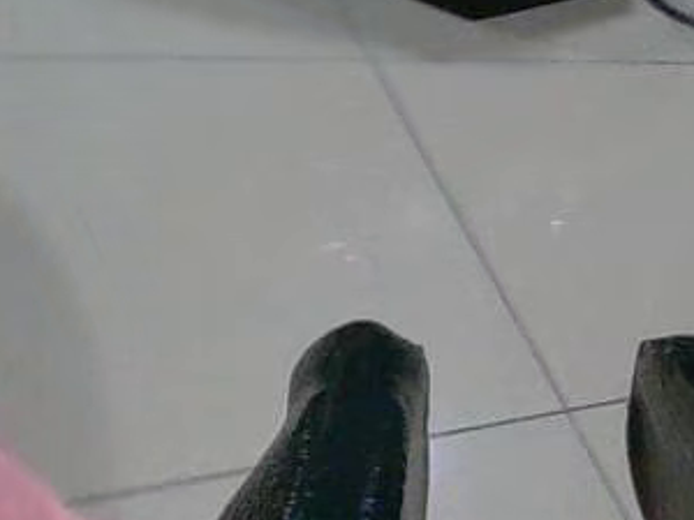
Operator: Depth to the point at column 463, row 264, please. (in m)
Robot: ~0.901 m
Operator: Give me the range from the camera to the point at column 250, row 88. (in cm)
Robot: ~103.1 cm
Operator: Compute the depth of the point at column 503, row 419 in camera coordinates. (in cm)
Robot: ~78.4 cm
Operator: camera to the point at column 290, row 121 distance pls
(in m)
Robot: ~1.005 m
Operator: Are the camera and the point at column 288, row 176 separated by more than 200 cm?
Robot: no
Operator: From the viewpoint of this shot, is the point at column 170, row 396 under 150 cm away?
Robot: yes
